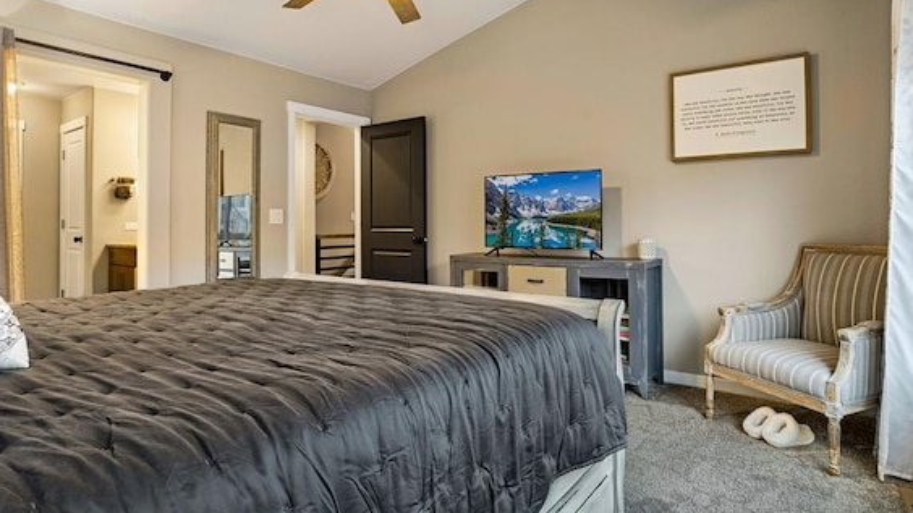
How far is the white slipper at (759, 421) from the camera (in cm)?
277.7
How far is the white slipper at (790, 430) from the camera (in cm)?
264.1
